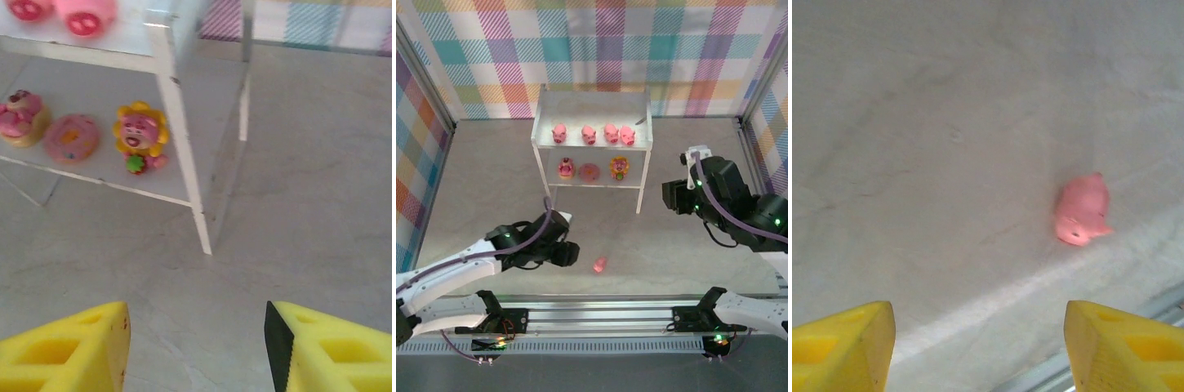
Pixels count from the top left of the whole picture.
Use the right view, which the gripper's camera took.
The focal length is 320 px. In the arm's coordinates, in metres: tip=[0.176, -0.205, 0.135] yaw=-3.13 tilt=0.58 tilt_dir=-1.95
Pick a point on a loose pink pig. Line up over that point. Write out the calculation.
Loose pink pig: at (1081, 210)
Spot straight below the gripper: (934, 266)
Gap right in the image ~ 0.088 m
Gap up in the image ~ 0.034 m
Image right, in the arm's axes = (cos(yaw), sin(yaw)) = (cos(-3.13), sin(-3.13)) = (-1.000, -0.012)
Image up, in the arm's axes = (-sin(yaw), cos(yaw)) = (0.012, -1.000)
Move = gap right * image right + gap up * image up = 0.088 * (-1.000, -0.012) + 0.034 * (0.012, -1.000) = (-0.088, -0.035) m
New position = tip + move = (0.176, -0.205) + (-0.088, -0.035) = (0.088, -0.240) m
Length of the move = sqrt((-0.088)**2 + (-0.035)**2) = 0.095 m
Already lined up (within 0.02 m)? 0.095 >= 0.02, so no
